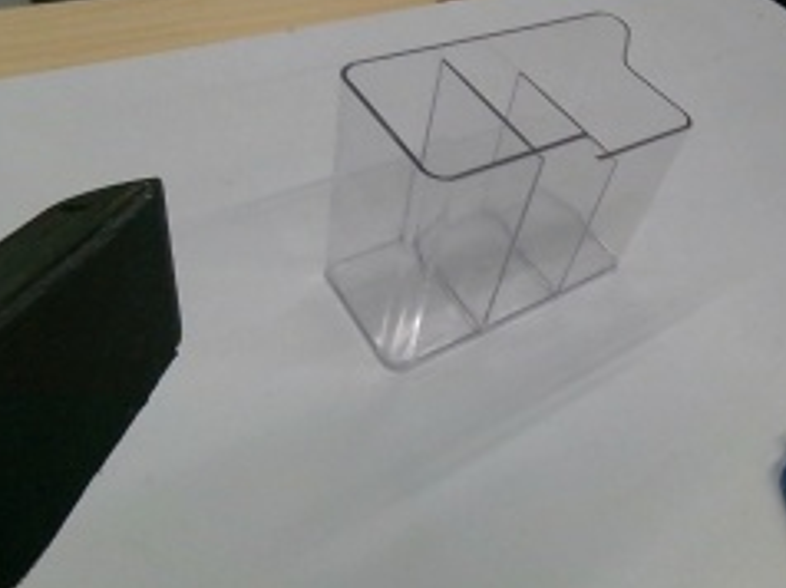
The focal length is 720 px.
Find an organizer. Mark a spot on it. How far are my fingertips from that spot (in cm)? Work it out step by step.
Where the fingertips would meet: pixel (539, 211), depth: about 11.2 cm
Organizer: pixel (467, 130), depth: about 26.3 cm
Forward = object depth - fingertip depth = 26.3 - 11.2 = 15.1 cm
Right of the fingertips: about -1.3 cm
Down from the fingertips: about -2.7 cm
Distance = sqrt(forward^2 + right^2 + down^2) = sqrt(15.1^2 + (-1.3)^2 + (-2.7)^2) = 15.4 cm
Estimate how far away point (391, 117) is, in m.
0.256
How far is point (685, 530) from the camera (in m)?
0.251
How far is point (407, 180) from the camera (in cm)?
21.5
